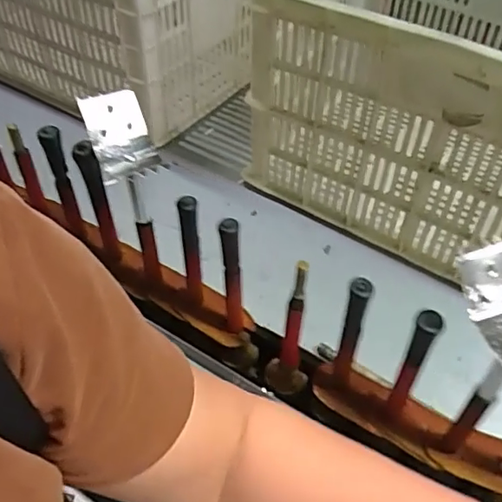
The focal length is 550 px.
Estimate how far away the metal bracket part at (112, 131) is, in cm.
44.2
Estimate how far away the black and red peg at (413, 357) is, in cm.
42.6
